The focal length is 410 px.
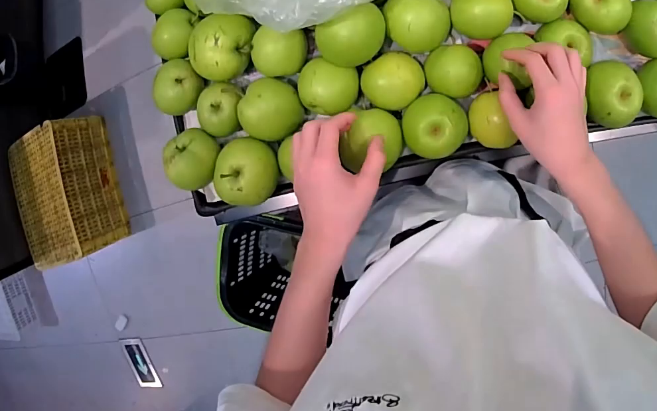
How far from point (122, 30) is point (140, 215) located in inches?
33.10

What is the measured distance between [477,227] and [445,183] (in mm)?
152

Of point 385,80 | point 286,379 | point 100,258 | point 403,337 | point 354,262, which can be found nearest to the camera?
point 403,337

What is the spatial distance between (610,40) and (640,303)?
1.216ft

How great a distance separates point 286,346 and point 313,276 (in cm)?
8.6

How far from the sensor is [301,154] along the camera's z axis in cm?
43.0

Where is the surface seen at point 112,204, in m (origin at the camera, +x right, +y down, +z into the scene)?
(-0.979, -0.020, 1.648)

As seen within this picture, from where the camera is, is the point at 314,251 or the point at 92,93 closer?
the point at 314,251

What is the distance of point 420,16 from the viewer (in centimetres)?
41.5

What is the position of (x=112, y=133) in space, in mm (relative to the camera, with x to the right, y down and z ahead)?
(-1006, -338, 1674)

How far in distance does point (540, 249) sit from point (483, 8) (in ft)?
0.916

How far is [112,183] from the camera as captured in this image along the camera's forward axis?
5.450ft

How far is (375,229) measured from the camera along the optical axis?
542 mm

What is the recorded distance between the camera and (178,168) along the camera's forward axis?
50.7 centimetres

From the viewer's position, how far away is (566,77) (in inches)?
13.40

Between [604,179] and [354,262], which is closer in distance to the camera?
[604,179]

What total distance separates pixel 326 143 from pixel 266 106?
112 mm

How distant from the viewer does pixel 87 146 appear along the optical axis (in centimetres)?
154.3

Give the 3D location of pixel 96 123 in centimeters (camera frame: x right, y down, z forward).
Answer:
(-105.3, -37.5, 159.1)

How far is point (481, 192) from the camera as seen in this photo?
1.536 ft

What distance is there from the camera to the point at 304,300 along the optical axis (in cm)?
42.8

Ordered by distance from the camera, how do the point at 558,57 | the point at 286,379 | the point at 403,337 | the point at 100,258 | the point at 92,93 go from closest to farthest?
the point at 403,337 < the point at 558,57 < the point at 286,379 < the point at 92,93 < the point at 100,258

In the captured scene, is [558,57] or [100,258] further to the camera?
[100,258]
